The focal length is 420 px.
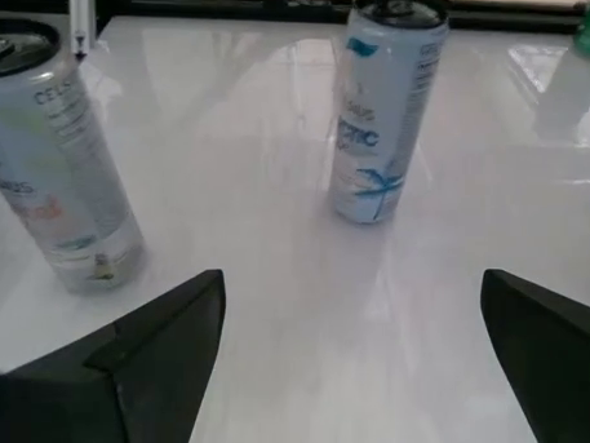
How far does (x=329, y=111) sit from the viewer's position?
0.434 metres

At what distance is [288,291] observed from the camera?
0.955 feet

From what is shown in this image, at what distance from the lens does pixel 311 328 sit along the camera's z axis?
273 millimetres

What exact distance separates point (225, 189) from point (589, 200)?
32.2 centimetres

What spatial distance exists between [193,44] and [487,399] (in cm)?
49.2

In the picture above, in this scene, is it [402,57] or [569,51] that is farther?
[569,51]

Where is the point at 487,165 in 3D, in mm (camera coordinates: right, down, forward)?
(182, -52, 384)

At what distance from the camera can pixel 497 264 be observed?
309mm

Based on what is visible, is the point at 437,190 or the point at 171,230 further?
the point at 437,190

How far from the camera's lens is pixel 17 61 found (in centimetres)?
18.1

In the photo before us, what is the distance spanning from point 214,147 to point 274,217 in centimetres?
10.3

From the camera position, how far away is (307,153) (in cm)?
38.8

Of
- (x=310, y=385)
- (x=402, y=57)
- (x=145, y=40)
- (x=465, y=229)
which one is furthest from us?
(x=145, y=40)

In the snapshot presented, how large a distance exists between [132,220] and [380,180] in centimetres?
16.8

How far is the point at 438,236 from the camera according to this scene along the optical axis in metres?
0.325

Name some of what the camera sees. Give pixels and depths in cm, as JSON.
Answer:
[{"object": "blue palm", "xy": [382, 184], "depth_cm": 29.4}]

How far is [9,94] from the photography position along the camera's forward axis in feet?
0.585

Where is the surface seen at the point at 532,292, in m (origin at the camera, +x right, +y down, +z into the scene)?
(0.050, 0.015, 0.085)
